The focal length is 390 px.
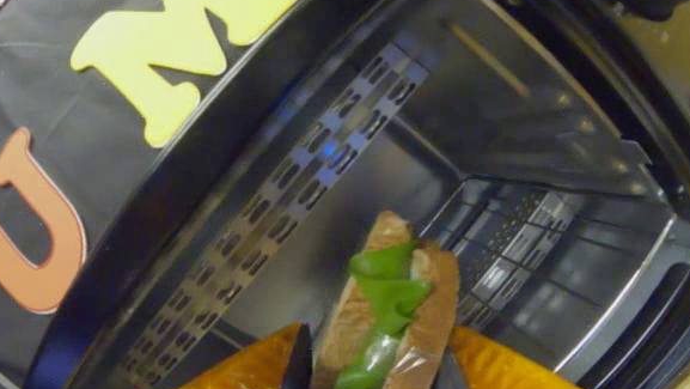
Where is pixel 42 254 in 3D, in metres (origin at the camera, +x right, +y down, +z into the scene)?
(-0.540, 0.132, 0.522)

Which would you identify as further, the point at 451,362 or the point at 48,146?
the point at 48,146

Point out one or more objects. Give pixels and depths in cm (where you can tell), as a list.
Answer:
- sandwich (384, 338): 11.0 cm
- electric oven (489, 129)
- wire rack (537, 260)

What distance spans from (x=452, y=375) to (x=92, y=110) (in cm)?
66.7

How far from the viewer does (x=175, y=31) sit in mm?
525

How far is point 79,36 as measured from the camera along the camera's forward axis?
0.517m

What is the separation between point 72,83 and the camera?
1.724ft

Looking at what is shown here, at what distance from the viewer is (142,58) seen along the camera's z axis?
52.8 centimetres

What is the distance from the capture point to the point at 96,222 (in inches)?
21.25

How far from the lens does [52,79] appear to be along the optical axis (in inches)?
20.49

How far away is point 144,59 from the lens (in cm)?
52.9

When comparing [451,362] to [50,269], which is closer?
[451,362]

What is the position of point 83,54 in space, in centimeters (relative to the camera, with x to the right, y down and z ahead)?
(-46.8, -27.3, 52.1)

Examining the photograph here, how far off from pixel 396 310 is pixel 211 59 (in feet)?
1.798

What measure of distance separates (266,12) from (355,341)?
56.6cm

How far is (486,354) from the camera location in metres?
0.105

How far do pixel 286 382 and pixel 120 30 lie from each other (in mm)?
676
